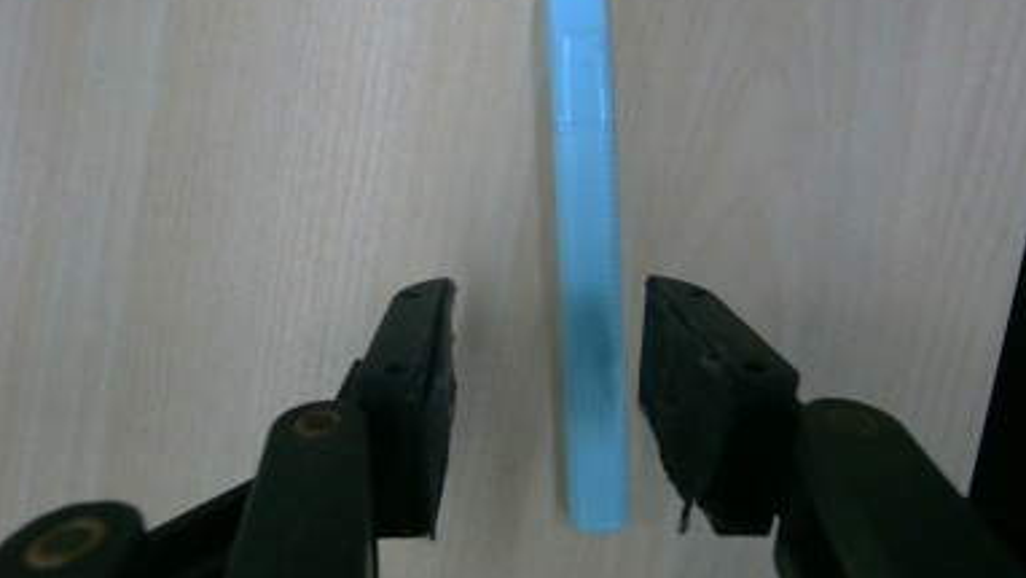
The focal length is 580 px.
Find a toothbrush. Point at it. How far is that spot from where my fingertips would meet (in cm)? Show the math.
Where the fingertips would meet: pixel (555, 315), depth ≈ 11.2 cm
Toothbrush: pixel (586, 232), depth ≈ 11.8 cm
Forward = object depth - fingertip depth = 11.8 - 11.2 = 0.6 cm
Right of the fingertips ≈ 0.7 cm
Down from the fingertips ≈ -1.6 cm
Total distance = √(forward² + right² + down²) = √(0.6² + 0.7² + (-1.6)²) = 1.8 cm
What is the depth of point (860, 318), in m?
0.126
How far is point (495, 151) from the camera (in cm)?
12.4
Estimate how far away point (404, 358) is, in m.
0.074
